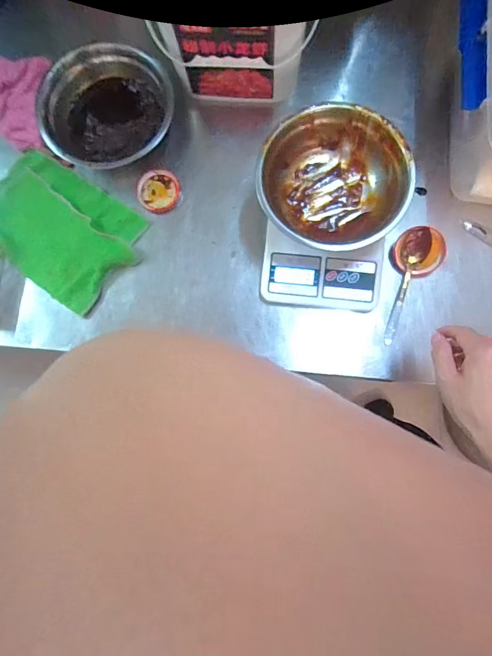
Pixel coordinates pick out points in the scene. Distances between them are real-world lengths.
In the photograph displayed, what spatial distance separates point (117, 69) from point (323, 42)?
0.350 m

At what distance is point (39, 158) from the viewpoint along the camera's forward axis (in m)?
0.571

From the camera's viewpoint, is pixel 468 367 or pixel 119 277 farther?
pixel 119 277

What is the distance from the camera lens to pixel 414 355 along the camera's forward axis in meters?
0.513

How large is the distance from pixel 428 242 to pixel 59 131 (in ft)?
1.770

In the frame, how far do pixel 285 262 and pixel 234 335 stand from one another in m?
0.123

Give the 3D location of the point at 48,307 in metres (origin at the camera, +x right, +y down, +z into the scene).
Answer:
(-0.282, -0.029, 0.549)

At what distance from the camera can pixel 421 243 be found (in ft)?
1.681

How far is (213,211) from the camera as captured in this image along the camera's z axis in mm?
556

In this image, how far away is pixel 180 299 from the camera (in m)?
0.546

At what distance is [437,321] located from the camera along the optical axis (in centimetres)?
51.9

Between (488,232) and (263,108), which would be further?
(263,108)

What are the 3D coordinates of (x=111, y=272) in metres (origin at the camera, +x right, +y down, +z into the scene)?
(-0.191, -0.079, 0.545)

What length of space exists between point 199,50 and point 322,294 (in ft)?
1.127

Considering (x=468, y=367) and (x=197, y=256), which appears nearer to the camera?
(x=468, y=367)

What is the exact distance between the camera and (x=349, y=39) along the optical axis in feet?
2.106

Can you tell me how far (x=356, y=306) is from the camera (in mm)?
518

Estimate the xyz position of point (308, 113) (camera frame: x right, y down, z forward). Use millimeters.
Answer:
(77, -265, 474)

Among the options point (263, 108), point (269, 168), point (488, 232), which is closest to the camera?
point (269, 168)

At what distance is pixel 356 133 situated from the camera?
1.608 feet

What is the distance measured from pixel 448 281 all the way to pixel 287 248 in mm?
225

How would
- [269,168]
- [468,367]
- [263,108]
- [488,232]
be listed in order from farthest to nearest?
[263,108] → [488,232] → [269,168] → [468,367]

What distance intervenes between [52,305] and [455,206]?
586 mm
